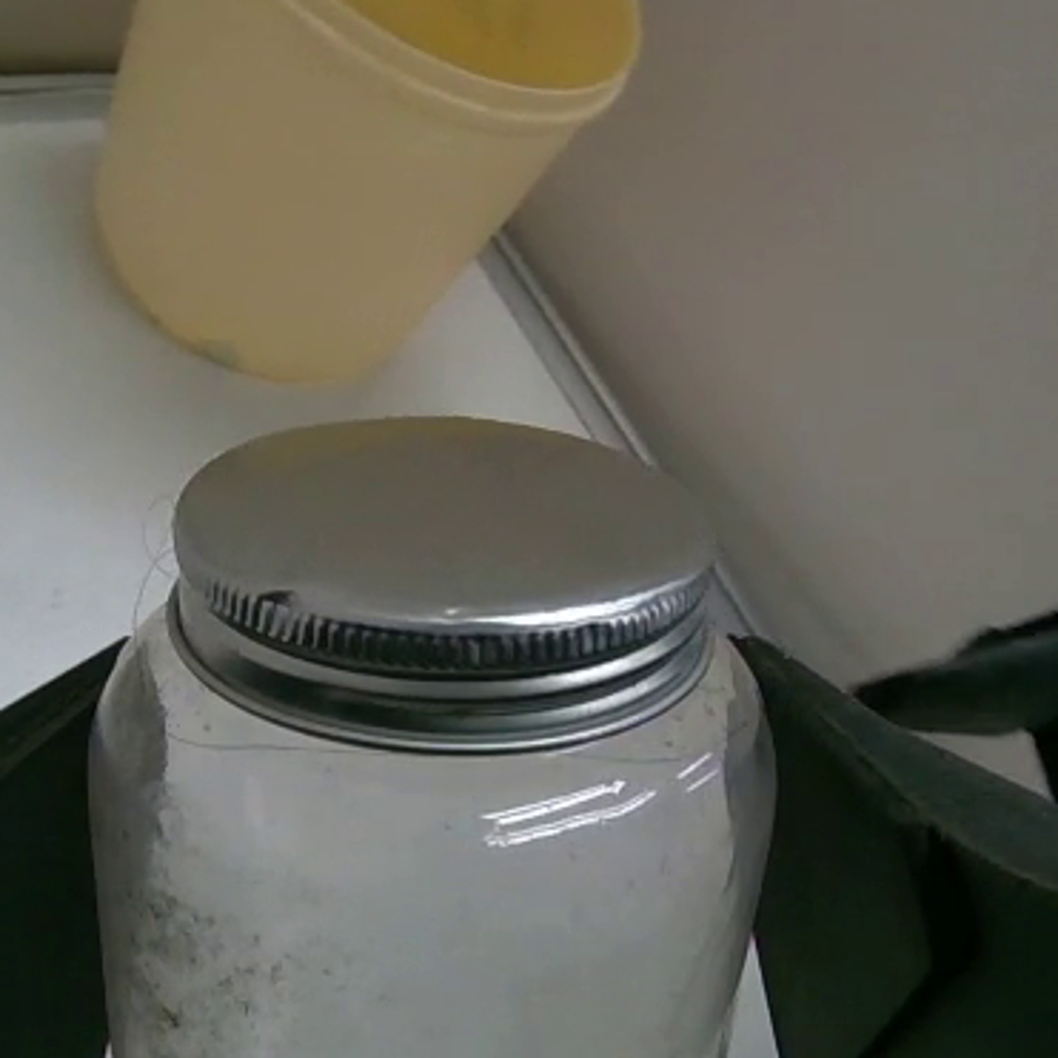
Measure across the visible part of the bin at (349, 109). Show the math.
Physical size ≈ 21.3 cm
Edge pixels: (127, 46), (559, 149)
Apparent size = √((559 − 127)² + (149 − 46)²) = 444 px
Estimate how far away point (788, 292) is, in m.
0.708
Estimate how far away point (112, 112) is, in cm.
57.8
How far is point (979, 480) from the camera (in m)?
0.660
